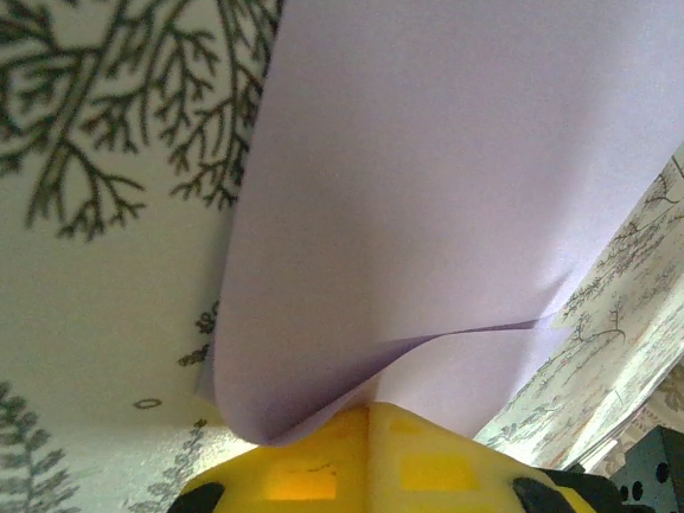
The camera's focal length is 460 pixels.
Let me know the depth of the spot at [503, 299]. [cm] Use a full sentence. The spot at [503, 299] sits 10.2 cm from the camera.
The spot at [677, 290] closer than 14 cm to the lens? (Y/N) N.
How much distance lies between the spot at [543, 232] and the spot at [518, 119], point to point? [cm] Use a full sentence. Between the spot at [543, 232] and the spot at [518, 119], the distance is 3.5 cm.
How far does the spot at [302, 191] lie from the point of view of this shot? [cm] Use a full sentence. The distance between the lens and the spot at [302, 191] is 5.2 cm.
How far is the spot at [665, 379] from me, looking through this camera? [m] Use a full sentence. Seen from the camera, the spot at [665, 379] lies at a depth of 0.598 m.
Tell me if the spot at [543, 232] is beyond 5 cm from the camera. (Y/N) Y.
